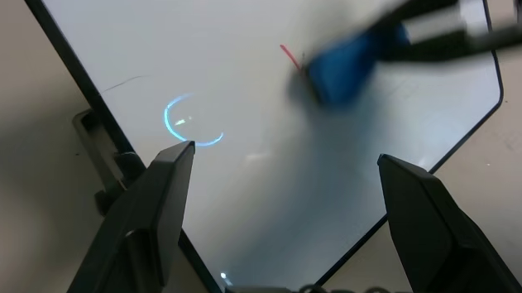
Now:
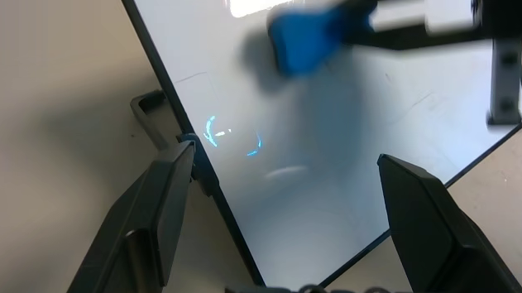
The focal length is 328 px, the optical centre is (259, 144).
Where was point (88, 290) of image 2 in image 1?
on the gripper
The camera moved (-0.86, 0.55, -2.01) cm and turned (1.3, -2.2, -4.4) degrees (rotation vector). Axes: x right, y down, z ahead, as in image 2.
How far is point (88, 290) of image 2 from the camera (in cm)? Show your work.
Same point in image 1: it moves with the camera, so can't triangulate
Depth by eye ≈ 6.2 cm
